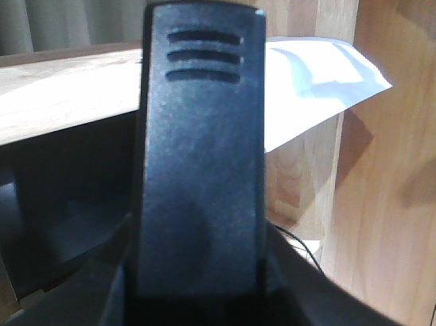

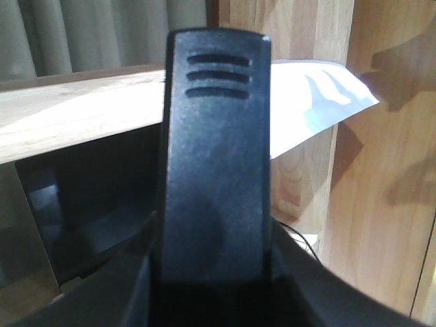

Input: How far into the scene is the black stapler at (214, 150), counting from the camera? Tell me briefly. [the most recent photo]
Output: Maybe 9.1 cm.
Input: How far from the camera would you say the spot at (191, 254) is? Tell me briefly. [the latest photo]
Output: Looks like 8.9 cm.
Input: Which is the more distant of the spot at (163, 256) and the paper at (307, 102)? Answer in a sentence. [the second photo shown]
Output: The more distant is the paper at (307, 102).
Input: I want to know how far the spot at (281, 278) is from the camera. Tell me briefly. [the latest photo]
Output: 8.8 cm or so.
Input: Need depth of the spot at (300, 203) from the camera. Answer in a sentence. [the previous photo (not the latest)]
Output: Its depth is about 77.5 cm.
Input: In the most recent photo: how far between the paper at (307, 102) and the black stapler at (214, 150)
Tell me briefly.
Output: Somewhere around 40.1 cm.
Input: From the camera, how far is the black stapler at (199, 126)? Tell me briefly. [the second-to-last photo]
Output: About 9.0 cm from the camera.
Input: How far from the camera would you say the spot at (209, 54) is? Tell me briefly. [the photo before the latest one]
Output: Approximately 9.0 cm.
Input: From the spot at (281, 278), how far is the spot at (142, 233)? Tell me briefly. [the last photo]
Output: Somewhere around 4.3 cm.
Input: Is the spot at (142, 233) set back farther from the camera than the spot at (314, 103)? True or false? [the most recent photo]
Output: False.
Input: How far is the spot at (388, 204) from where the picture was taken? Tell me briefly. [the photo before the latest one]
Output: Around 73.1 cm.
